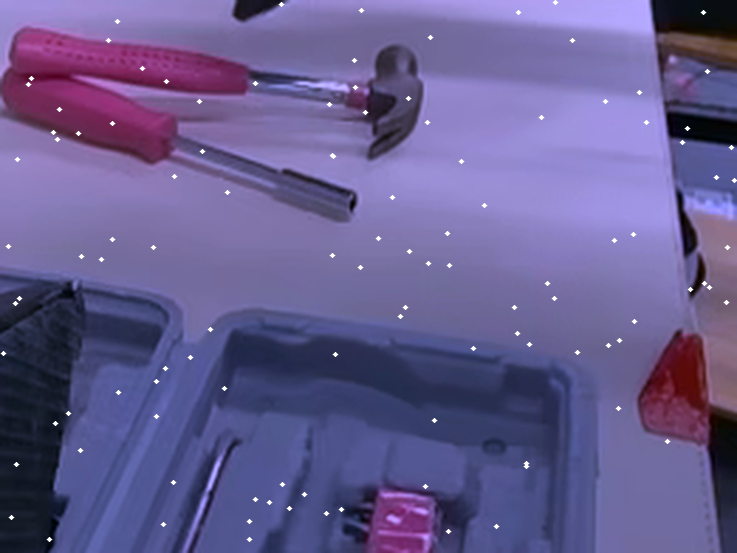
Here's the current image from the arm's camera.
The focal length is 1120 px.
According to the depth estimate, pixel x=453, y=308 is thirty-nine centimetres from the camera.
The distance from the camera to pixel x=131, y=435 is thirty-two centimetres.
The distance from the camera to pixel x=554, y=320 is thirty-eight centimetres.
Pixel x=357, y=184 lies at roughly forty-five centimetres from the camera.
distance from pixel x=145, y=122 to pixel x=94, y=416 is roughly sixteen centimetres
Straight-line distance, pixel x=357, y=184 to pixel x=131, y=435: seventeen centimetres.
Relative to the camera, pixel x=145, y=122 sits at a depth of forty-five centimetres.
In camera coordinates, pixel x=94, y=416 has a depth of thirty-two centimetres.
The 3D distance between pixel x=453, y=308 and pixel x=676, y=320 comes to eight centimetres.
